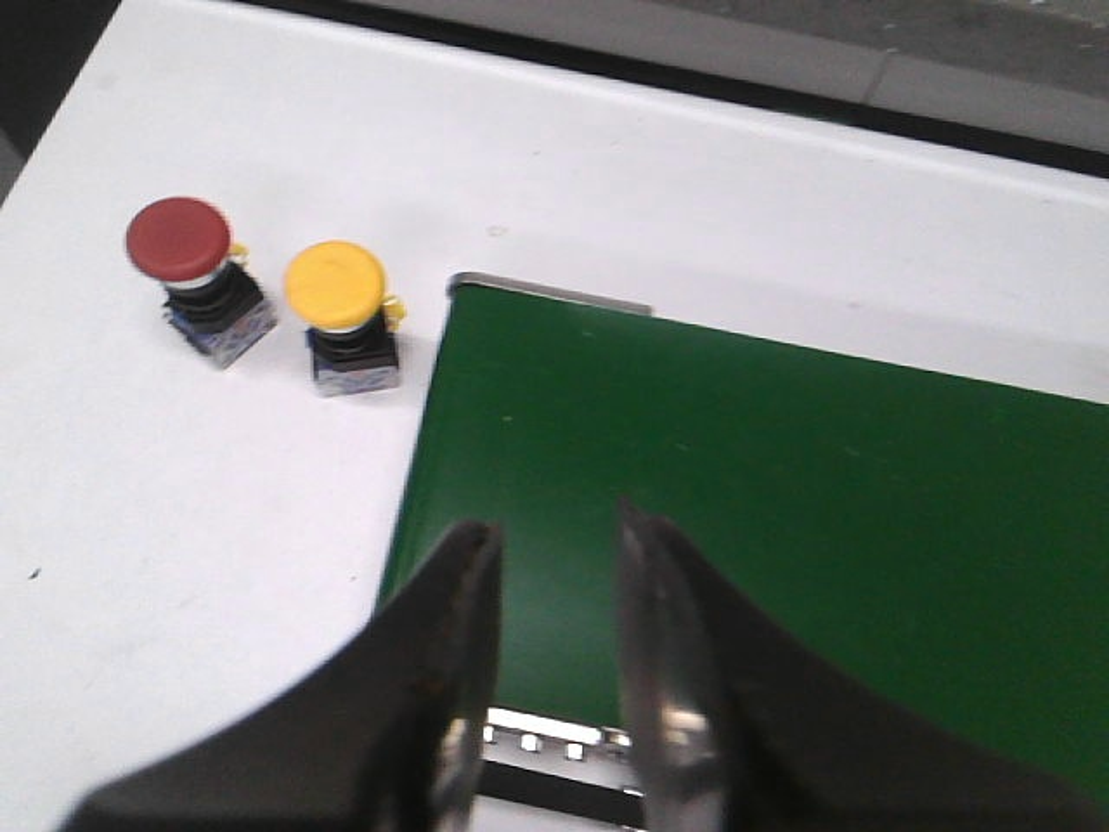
Side to side, the width of the yellow button located at (333, 281) is about 3.6 cm.
From the lens, the yellow button located at (333, 281) is about 32.2 cm away.
